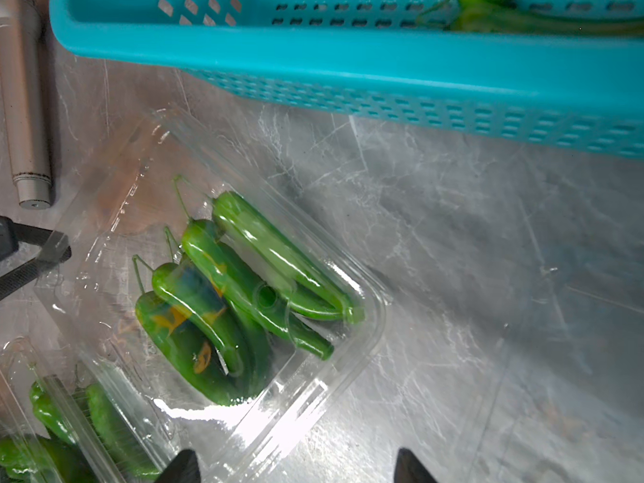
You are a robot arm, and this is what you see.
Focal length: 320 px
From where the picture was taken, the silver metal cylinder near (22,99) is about thirty-three centimetres away.
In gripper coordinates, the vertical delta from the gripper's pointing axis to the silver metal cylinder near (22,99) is ten centimetres up.
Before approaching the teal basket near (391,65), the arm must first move two centimetres right and ten centimetres up.
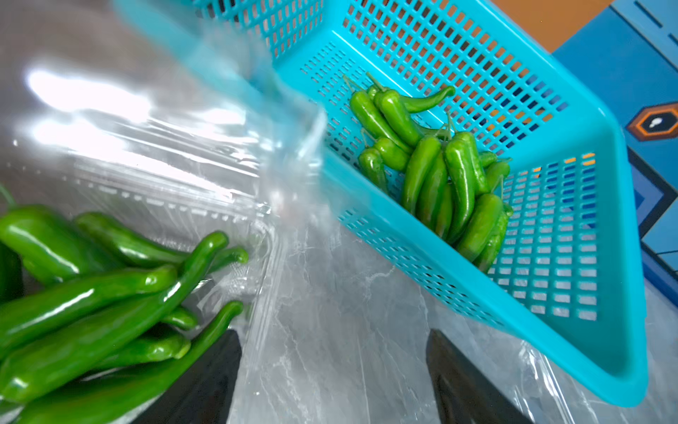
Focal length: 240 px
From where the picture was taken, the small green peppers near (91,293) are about twelve centimetres away.
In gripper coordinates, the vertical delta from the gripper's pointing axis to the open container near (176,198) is one centimetre up.
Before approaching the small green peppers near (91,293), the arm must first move twelve centimetres left and zero centimetres up.
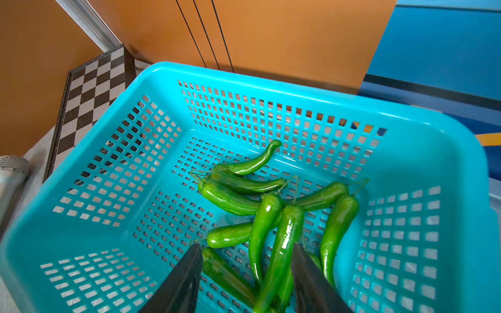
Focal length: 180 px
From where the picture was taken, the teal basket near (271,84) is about eighteen centimetres away.
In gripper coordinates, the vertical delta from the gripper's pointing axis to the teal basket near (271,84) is seven centimetres up.
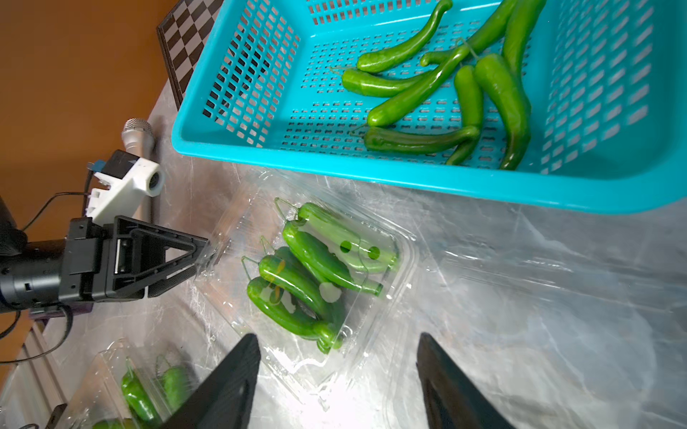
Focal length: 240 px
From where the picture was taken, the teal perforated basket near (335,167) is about fifteen centimetres away.
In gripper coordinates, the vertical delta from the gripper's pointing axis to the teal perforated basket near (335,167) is four centimetres up.
